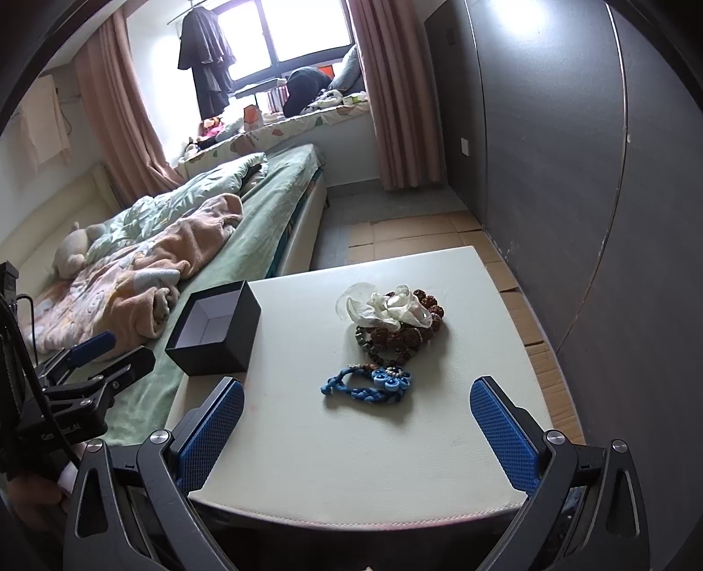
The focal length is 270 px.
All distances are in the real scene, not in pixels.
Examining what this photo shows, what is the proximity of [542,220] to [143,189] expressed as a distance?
8.331 feet

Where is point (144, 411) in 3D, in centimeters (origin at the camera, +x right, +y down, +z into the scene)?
(-31.4, 16.2, 28.6)

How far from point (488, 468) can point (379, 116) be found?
165.7 cm

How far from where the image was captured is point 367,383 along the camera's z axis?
0.274m

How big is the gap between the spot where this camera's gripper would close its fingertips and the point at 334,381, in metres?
0.150

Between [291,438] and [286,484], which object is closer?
[286,484]

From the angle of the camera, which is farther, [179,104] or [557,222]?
[179,104]

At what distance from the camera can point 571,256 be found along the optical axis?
535 millimetres

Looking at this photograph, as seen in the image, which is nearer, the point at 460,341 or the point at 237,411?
the point at 237,411

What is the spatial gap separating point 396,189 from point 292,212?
0.948 metres

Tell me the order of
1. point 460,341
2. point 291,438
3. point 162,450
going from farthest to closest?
point 460,341 → point 291,438 → point 162,450

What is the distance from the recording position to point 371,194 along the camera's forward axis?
173.7 centimetres

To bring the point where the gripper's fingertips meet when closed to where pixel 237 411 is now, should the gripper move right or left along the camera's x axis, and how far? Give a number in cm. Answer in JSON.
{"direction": "left", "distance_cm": 4.9}

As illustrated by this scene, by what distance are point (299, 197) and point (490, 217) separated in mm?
853

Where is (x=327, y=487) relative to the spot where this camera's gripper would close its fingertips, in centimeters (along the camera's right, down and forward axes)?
(-2.6, 12.8, 6.9)

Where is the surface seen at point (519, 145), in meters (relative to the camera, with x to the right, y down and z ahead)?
(0.537, -0.514, 0.653)

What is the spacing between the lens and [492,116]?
0.754m

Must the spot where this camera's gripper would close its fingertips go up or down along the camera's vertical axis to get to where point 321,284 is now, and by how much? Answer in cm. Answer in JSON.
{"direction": "up", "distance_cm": 6.4}

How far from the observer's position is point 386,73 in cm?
111.6

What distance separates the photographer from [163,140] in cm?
146.8

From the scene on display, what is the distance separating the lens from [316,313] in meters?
0.368

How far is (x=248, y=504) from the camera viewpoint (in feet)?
0.620

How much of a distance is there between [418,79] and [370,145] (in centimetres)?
57.0

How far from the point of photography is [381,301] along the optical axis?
304mm

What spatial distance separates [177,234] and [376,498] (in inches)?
27.00

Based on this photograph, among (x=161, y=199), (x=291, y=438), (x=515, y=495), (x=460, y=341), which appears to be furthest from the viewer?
(x=161, y=199)

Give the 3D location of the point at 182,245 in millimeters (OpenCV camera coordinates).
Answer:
(-415, -136, 544)
